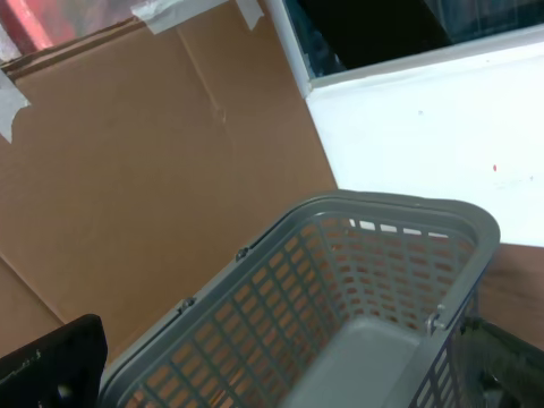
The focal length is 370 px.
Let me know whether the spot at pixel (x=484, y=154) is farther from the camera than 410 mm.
yes

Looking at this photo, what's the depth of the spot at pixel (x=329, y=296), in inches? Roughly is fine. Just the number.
24

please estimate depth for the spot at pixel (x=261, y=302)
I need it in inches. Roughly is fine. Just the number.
21

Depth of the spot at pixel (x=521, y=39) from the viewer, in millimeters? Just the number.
526

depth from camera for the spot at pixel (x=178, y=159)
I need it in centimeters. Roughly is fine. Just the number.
59

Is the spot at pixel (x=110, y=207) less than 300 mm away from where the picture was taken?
no

